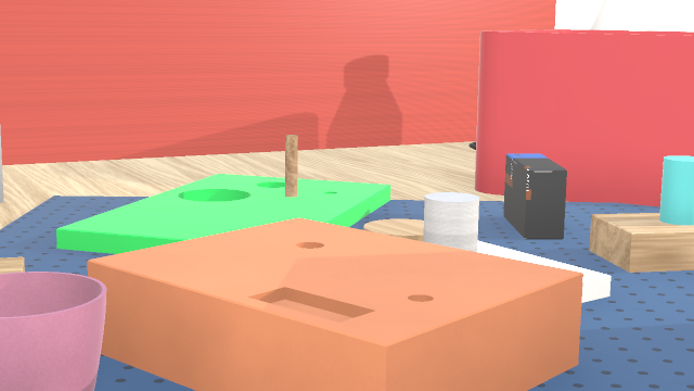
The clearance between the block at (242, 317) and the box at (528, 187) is 15.6 cm.
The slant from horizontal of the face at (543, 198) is 90 deg.
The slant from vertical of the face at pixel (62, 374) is 10 deg.
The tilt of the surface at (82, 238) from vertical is 0 deg.
